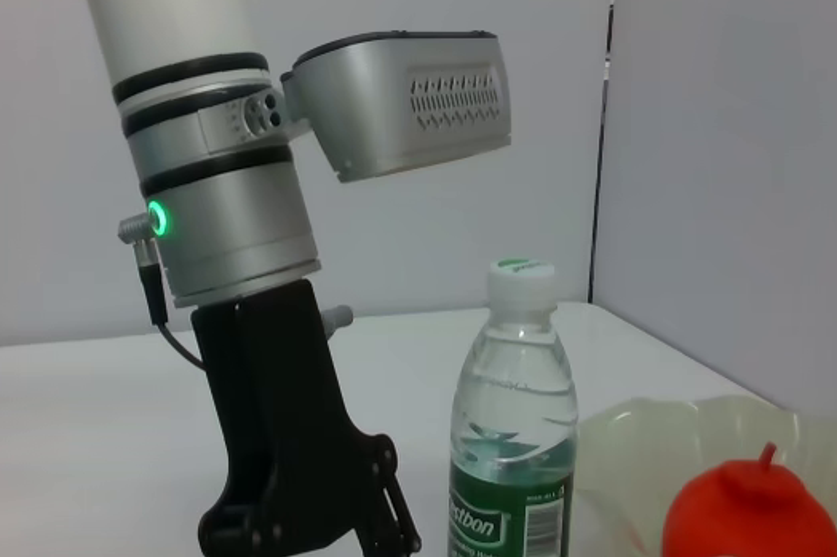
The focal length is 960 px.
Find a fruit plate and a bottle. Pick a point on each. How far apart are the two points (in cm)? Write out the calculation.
Fruit plate: pixel (642, 447), depth ~ 58.8 cm
Bottle: pixel (515, 402), depth ~ 44.4 cm
Gap in the image plane ~ 10.7 cm
Depth gap = 58.8 - 44.4 = 14.4 cm
Distance = sqrt(gap in the image plane**2 + depth gap**2) = sqrt(10.7**2 + 14.4**2) = 17.9 cm
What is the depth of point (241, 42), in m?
0.356
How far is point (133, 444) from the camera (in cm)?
66.7
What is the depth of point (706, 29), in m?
0.808
